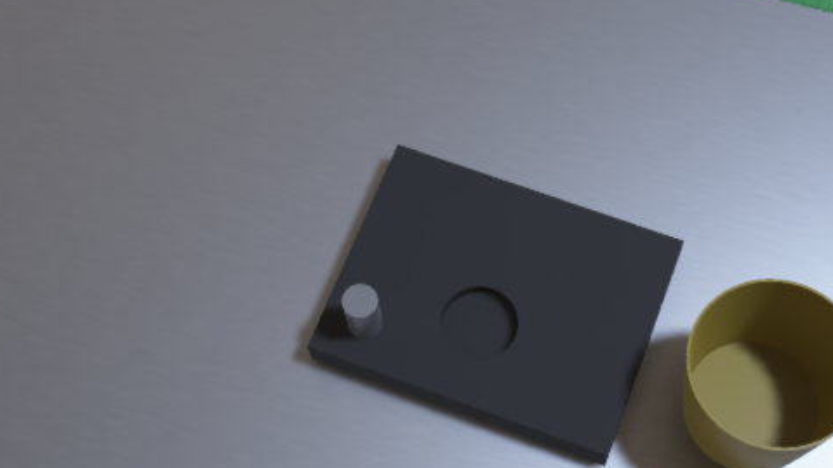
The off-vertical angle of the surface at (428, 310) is 90 deg.
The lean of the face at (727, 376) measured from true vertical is 90 deg.
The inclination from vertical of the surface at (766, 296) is 5 deg.
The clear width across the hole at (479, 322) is 4 centimeters.
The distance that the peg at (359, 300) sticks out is 3 centimeters.
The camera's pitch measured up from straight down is 24 deg.
